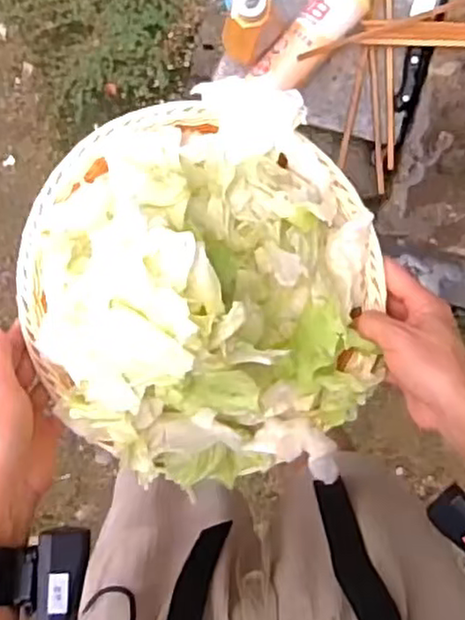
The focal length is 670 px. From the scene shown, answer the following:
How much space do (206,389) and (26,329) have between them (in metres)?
0.180

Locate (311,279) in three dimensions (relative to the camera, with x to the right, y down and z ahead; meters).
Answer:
(0.057, -0.022, 0.487)

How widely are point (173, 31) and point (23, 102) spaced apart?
0.384 meters

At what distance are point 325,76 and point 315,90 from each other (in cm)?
2.1

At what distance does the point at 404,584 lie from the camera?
58.1 cm

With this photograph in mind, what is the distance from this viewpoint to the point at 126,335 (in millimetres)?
441

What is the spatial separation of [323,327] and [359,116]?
42.2 centimetres

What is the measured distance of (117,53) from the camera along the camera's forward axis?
4.419 feet

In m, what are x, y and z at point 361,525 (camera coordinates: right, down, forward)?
(0.121, 0.203, 0.641)

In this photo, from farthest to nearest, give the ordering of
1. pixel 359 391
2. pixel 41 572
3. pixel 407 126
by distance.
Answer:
pixel 407 126, pixel 359 391, pixel 41 572

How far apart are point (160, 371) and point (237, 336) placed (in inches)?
2.33

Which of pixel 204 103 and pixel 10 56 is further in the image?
pixel 10 56

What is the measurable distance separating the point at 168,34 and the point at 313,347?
98.7cm

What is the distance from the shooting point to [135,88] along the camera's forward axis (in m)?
1.342

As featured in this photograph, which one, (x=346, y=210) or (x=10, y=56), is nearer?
(x=346, y=210)

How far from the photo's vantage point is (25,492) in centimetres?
47.8

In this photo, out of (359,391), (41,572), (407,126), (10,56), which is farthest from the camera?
(10,56)

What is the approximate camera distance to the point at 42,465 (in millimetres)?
500

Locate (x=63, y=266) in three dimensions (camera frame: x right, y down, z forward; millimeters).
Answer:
(-120, -31, 470)

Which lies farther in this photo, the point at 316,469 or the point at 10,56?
the point at 10,56

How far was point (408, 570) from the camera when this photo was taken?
0.603 m

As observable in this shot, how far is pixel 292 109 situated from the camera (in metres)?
0.499

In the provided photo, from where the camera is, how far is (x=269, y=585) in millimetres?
568
